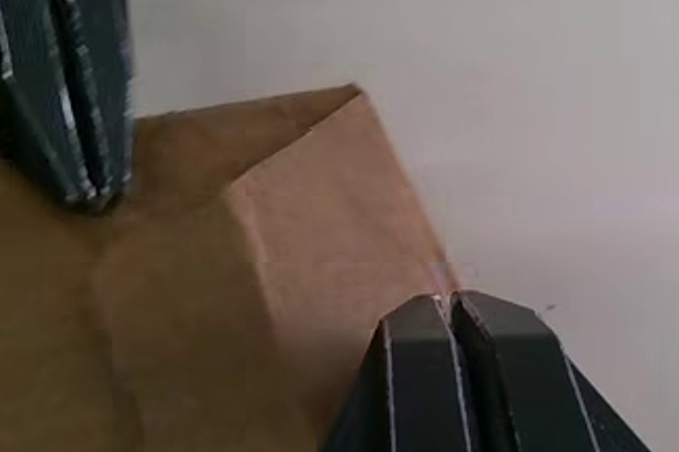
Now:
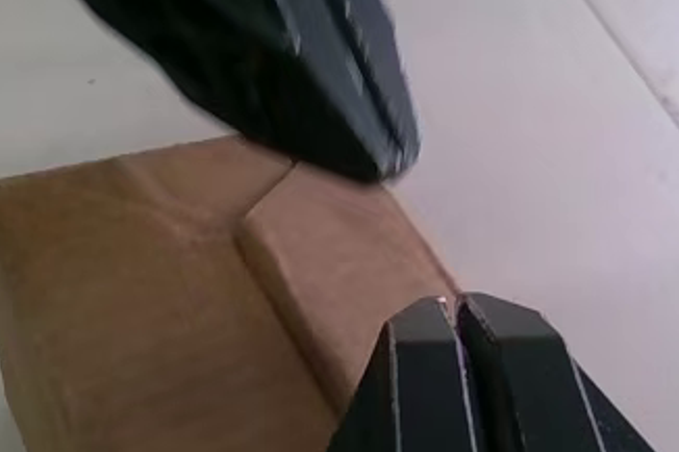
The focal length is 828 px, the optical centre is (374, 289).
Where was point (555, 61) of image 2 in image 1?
[667, 29]
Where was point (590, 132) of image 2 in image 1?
out of view
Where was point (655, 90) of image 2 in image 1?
out of view
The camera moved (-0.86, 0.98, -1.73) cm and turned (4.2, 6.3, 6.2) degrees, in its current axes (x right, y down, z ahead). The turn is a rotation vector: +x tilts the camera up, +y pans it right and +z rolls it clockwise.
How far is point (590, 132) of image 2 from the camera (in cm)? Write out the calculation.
In image 1: out of view, so can't triangulate
Depth by eye ≈ 26.7 cm
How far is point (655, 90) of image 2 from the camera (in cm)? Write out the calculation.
In image 1: out of view, so can't triangulate
Depth by eye ≈ 28.8 cm
